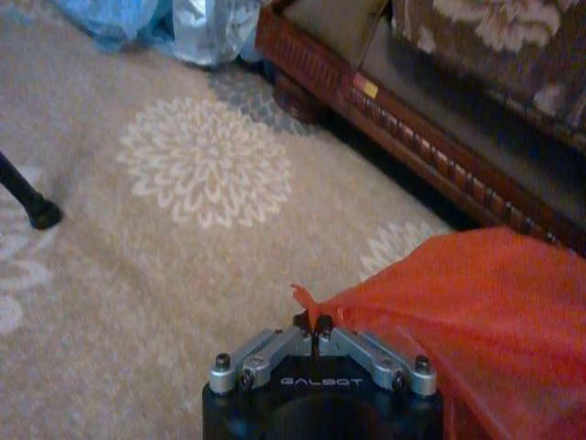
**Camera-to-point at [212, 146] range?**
~61.0 centimetres.

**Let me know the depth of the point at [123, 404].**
~30.5 centimetres.

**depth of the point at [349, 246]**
~57.0 centimetres.

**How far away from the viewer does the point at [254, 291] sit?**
~44.3 centimetres.

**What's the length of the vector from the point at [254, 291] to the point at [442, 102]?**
~46.1 centimetres.

